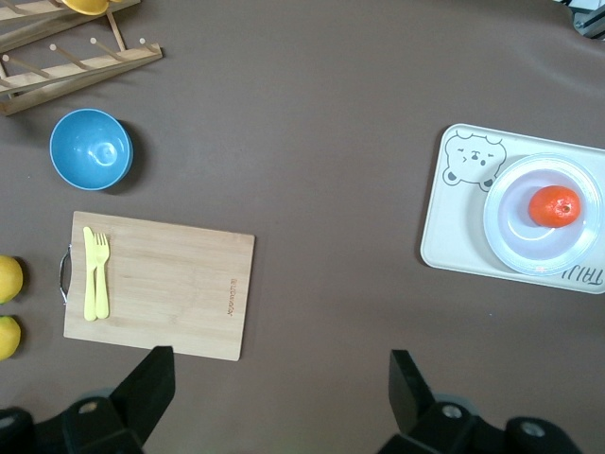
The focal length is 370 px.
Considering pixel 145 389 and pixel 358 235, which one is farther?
pixel 358 235

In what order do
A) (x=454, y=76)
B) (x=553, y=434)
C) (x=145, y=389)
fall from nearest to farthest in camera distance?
(x=553, y=434), (x=145, y=389), (x=454, y=76)

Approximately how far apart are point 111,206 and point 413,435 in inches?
27.59

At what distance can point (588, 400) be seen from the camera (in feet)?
2.35

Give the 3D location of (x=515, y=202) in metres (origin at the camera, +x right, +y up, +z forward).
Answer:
(0.392, 0.053, 0.679)

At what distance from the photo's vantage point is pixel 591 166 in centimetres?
67.7

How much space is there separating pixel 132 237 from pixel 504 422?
2.619 feet

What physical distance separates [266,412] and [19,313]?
0.51 metres

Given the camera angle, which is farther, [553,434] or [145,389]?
[145,389]

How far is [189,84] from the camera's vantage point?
0.66 metres

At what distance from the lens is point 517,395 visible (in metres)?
0.71

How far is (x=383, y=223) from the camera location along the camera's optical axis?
683 millimetres

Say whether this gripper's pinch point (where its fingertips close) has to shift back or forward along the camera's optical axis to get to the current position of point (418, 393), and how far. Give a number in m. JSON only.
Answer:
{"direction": "back", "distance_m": 0.047}

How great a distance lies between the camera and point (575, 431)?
72.0 centimetres

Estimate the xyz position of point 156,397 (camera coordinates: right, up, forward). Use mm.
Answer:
(-55, -62, 135)

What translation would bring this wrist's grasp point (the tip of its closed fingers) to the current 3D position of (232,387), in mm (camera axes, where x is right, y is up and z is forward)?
(-131, -239, 540)

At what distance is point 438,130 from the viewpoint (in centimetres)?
67.0

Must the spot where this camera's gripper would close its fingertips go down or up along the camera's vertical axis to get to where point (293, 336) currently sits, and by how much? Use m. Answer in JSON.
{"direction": "down", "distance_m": 0.138}

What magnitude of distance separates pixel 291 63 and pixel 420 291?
483 mm

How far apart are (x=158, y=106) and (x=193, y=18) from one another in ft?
0.55

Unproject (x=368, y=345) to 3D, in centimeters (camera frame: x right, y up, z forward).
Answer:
(12.0, -22.0, 70.1)

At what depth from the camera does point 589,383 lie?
713mm

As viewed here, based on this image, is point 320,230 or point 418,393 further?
point 320,230

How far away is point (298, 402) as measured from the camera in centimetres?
70.9

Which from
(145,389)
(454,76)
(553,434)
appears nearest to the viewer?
(553,434)

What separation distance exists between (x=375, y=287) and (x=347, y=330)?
99 millimetres

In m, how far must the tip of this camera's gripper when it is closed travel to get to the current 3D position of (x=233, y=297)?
0.53
